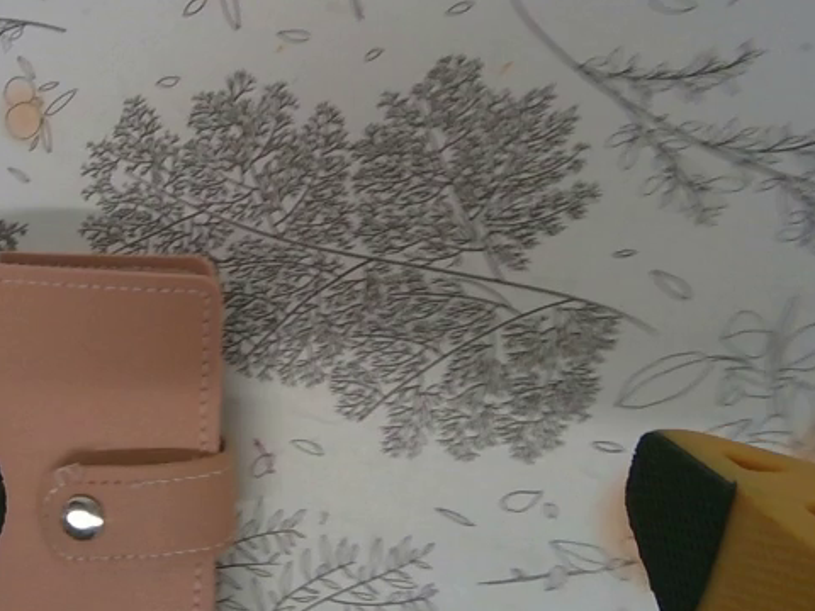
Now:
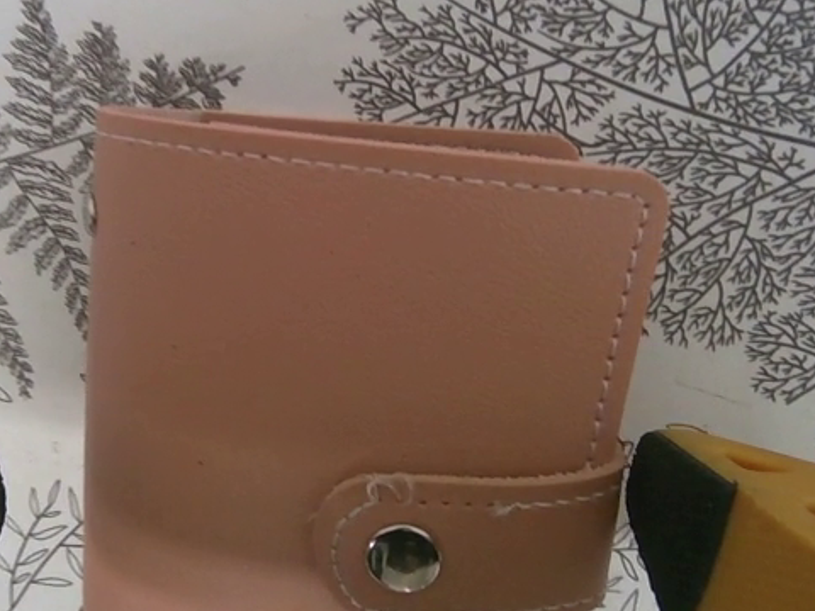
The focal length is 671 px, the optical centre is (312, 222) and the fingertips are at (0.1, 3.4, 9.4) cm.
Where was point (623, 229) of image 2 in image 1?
[196, 311]
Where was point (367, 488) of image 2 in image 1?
[56, 474]
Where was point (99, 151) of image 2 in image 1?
out of view
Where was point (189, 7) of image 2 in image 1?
out of view
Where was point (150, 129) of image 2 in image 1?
out of view
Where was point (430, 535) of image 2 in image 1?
[96, 503]
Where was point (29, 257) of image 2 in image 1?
out of view
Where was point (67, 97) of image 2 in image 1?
out of view
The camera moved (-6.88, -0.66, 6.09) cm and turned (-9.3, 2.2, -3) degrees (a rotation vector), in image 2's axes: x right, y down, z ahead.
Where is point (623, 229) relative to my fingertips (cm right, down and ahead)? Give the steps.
Same point in image 1: (196, 311)
Lens distortion: small
Without the rotation = (196, 311) rotated by (9.3, -2.2, 3) degrees = (169, 195)
Parallax in x = 169 − 623 = -454 px
Pixels from centre = 169 − 312 = -143 px
Depth = (focal length × move right − pixels from centre × move ahead) / parallax = (671 × (-6.88) − (-143) × 6.09) / (-454) = (-4616.48 − (-870.87)) / (-454) = -3745.61 / (-454) = 8.3 cm
Right of the camera = (x − centre x) × depth / focal length = (623 − 312) × 8.3 / 671 = 3.8 cm
Down from the camera = (y − centre y) × depth / focal length = (229 − 222) × 8.3 / 671 = 0.1 cm
Offset = (right, down, depth) − fingertips = (3.8, 0.1, 8.3) − (0.1, 3.4, 9.4) = (3.7, -3.3, -1.1) cm
Is that point where the fingertips would close? no
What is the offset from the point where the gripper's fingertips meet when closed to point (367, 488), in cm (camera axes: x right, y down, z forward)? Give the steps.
Same point in image 1: (56, 474)
Lens distortion: small
Without the rotation = (56, 474) rotated by (9.3, -2.2, 3) degrees = (28, 345)
Parallax in x = 28 − 367 = -339 px
Pixels from centre = 28 − 312 = -284 px
Depth = (focal length × move right − pixels from centre × move ahead) / parallax = (671 × (-6.88) − (-284) × 6.09) / (-339) = (-4616.48 − (-1729.56)) / (-339) = -2886.92 / (-339) = 8.5 cm
Right of the camera = (x − centre x) × depth / focal length = (367 − 312) × 8.5 / 671 = 0.7 cm
Down from the camera = (y − centre y) × depth / focal length = (488 − 222) × 8.5 / 671 = 3.4 cm
Offset = (right, down, depth) − fingertips = (0.7, 3.4, 8.5) − (0.1, 3.4, 9.4) = (0.6, 0.0, -0.9) cm
Is that point where the fingertips would close? yes
